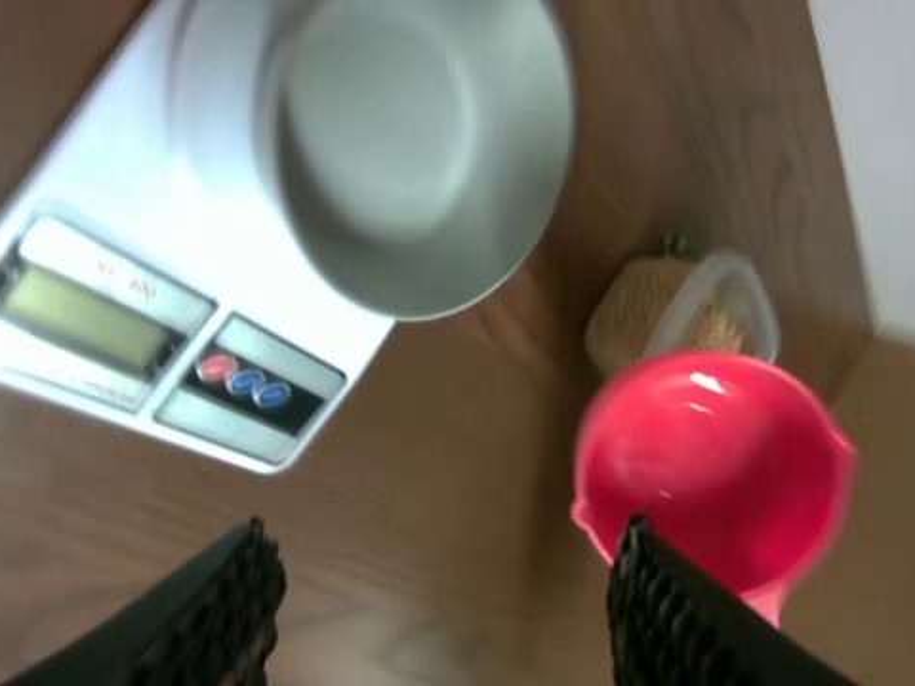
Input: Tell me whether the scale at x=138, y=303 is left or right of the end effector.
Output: Looks like left.
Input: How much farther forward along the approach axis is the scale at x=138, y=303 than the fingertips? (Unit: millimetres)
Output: It's 136 millimetres.
